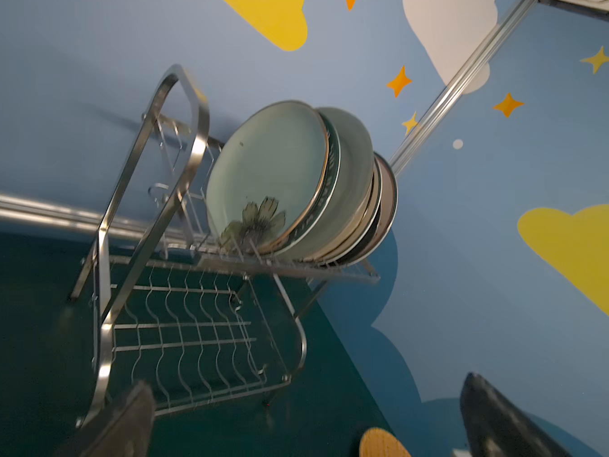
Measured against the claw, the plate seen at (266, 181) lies left.
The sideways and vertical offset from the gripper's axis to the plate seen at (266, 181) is 6 cm to the left and 7 cm down.
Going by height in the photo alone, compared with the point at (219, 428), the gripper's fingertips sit higher.
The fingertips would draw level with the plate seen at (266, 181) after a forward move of 32 cm.
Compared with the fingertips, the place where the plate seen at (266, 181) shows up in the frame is higher.
